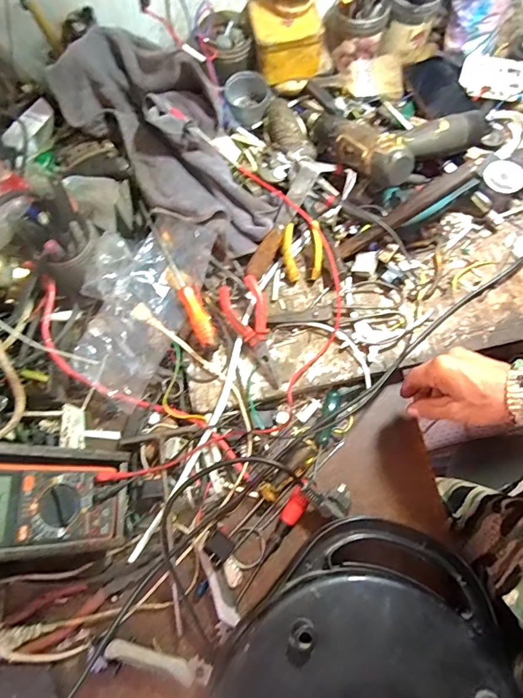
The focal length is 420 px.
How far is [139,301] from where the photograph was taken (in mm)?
580

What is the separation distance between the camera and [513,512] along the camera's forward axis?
1.659 ft

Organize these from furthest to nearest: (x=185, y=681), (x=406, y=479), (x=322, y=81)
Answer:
(x=322, y=81), (x=406, y=479), (x=185, y=681)

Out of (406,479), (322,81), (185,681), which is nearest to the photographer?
(185,681)

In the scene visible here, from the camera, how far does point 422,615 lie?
1.383ft

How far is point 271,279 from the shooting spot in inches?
23.49

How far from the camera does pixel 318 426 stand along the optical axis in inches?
20.80

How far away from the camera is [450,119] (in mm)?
576

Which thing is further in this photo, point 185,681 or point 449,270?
point 449,270

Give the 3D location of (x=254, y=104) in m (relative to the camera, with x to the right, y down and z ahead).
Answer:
(-0.011, -0.398, 0.689)

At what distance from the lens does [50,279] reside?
0.552 meters

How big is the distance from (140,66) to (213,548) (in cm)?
61.9

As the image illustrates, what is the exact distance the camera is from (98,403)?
580 mm

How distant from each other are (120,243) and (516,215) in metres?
0.576

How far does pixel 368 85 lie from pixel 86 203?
1.574ft

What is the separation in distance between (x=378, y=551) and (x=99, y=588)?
0.327m

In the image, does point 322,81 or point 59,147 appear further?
point 322,81

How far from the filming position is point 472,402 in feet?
1.397

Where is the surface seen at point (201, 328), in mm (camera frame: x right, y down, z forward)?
(-78, -27, 547)

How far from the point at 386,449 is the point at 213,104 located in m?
0.510

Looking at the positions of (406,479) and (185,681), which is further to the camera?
(406,479)

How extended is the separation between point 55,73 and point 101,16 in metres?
0.164

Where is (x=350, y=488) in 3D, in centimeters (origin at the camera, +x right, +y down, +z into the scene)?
(11.4, 17.9, 54.2)
